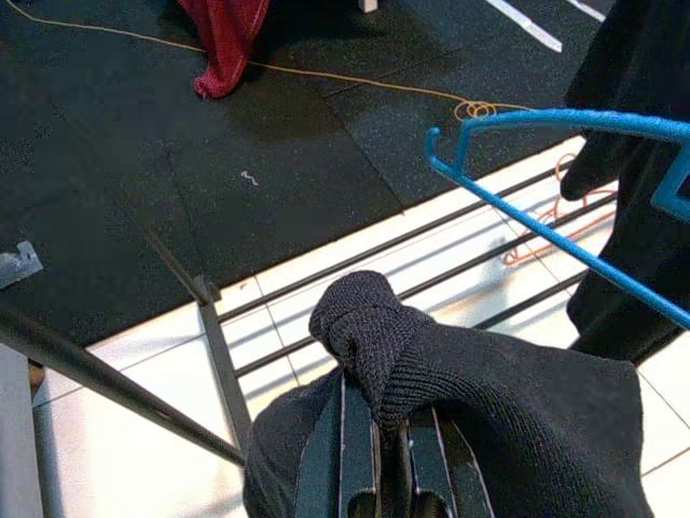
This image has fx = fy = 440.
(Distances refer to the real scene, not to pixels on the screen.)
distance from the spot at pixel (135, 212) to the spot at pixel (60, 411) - 21.4 inches.
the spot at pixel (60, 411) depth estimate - 33.6 inches.
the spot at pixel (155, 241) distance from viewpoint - 24.5 inches.
